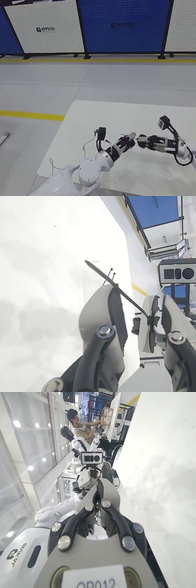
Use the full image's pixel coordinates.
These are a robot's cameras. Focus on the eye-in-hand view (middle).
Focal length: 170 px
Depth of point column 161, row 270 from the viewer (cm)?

23.3 centimetres from the camera.

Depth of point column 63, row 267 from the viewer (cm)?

33.4 centimetres from the camera.

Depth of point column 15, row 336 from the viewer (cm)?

23.4 centimetres from the camera.

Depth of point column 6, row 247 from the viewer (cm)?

24.5 centimetres from the camera.

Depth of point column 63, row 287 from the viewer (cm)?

32.5 centimetres from the camera.

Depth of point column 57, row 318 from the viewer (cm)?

29.9 centimetres from the camera.

